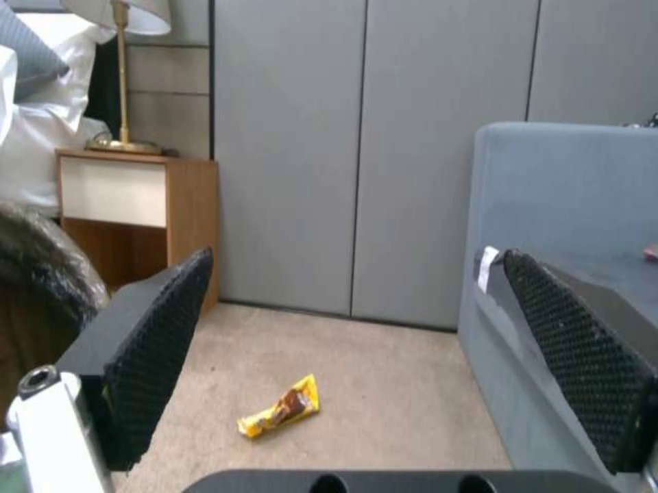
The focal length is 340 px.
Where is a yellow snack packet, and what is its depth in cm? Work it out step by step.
Position in the image: (281, 409)
Opposite edges: (246, 437), (318, 390)
Size in pixels = √((318 − 246)² + (437 − 390)²) = 86 px
Real size ≈ 18.9 cm
Distance from the camera = focal length × real size ÷ size in pixels = 340 × 18.9 ÷ 86 = 74.7 cm
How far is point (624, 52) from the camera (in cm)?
102.0
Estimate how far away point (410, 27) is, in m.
1.117
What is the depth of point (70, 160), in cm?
104.0
